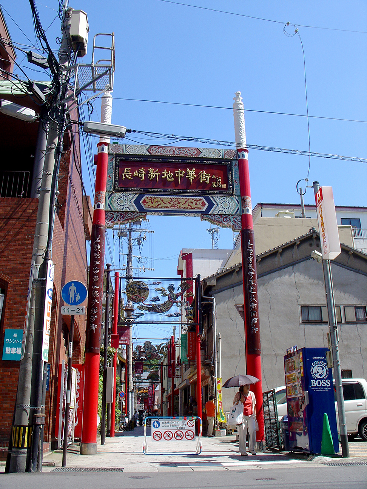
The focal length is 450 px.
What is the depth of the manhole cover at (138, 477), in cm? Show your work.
Edge pixels: (129, 477), (150, 477)
True size: about 36.8 cm
Size in the image = 150 - 129 = 21 px
Depth = focal length * true size / size in the image = 450 * 36.8 / 21 = 788.6 cm
